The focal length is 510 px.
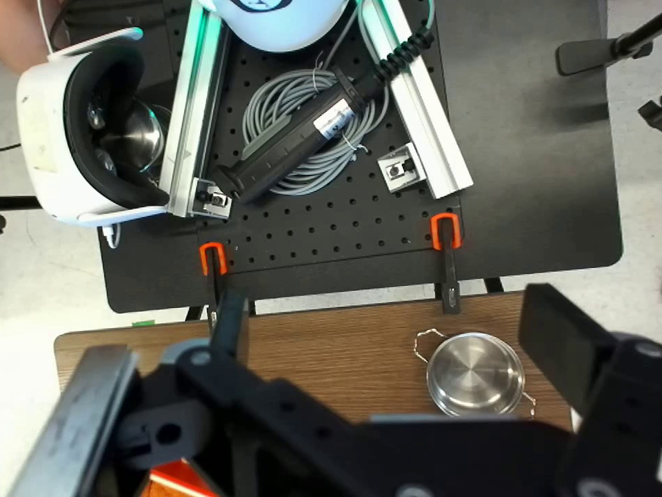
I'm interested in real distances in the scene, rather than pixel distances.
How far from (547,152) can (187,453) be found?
1.761 feet

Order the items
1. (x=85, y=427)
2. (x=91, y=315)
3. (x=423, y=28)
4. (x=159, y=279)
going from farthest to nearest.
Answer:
(x=91, y=315), (x=159, y=279), (x=423, y=28), (x=85, y=427)

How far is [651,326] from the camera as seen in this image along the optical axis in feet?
4.071

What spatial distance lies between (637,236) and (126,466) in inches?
53.73

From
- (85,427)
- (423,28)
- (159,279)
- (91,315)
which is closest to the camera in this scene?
(85,427)

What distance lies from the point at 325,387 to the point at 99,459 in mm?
549

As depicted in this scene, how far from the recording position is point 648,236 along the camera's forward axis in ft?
4.042

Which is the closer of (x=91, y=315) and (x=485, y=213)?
(x=485, y=213)

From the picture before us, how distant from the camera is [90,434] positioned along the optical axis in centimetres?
8.6

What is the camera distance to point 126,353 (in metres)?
0.112

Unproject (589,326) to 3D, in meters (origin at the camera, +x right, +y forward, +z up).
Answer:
(0.066, 0.134, -0.020)

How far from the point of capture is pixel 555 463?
83 millimetres

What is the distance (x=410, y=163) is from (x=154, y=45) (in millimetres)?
343

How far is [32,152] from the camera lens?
46.9 centimetres

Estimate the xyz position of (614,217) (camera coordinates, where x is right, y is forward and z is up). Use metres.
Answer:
(0.298, 0.552, 0.032)

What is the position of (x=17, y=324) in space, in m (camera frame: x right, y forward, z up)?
(-0.977, 1.525, -0.238)

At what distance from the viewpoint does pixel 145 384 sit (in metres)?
0.110

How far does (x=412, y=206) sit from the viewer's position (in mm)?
579

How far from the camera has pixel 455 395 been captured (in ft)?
1.875

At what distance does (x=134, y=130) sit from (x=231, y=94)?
0.121m

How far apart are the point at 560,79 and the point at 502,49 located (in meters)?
0.068

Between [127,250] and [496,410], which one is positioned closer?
[496,410]
